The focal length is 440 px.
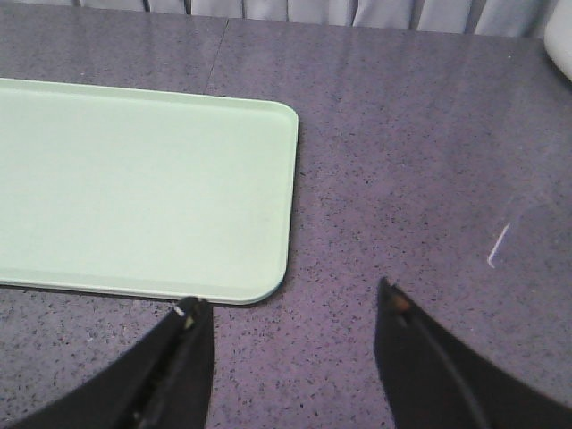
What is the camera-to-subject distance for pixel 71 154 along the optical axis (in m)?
0.428

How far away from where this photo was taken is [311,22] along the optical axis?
26.67 inches

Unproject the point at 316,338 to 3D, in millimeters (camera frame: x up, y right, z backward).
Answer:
(-95, 24, -313)

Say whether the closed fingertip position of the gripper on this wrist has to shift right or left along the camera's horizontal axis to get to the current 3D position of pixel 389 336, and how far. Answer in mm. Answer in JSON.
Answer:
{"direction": "right", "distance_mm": 21}

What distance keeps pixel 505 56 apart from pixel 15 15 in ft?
2.309

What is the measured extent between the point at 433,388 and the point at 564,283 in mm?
346

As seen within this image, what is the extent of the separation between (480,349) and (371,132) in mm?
255

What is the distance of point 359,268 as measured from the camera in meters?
0.357

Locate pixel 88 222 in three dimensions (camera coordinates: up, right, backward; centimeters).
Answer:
(-1.5, -16.4, -37.1)

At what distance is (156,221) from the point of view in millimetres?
378

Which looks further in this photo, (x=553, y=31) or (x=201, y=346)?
(x=553, y=31)

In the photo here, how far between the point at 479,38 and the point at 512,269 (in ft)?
1.438

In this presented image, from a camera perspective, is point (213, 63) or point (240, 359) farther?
point (213, 63)

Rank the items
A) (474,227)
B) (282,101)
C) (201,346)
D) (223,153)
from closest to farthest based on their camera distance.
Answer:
(201,346) → (474,227) → (223,153) → (282,101)

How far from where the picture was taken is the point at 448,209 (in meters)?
0.409

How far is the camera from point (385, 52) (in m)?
0.621

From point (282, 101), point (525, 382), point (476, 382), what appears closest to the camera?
point (476, 382)

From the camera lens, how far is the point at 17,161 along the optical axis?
41.7 cm

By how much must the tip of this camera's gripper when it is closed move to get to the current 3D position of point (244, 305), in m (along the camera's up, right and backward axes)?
(-0.043, -0.032, -0.212)

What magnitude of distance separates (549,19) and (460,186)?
415 millimetres

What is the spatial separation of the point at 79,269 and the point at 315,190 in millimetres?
213

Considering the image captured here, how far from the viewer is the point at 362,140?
477mm

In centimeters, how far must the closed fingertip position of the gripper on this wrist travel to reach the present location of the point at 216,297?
21.6

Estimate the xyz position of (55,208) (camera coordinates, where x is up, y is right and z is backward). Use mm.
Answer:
(-4, -194, -379)

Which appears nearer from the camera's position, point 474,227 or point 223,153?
point 474,227

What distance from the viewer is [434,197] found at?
420 millimetres

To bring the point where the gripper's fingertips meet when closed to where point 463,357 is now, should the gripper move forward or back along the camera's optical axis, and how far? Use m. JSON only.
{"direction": "back", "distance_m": 0.037}
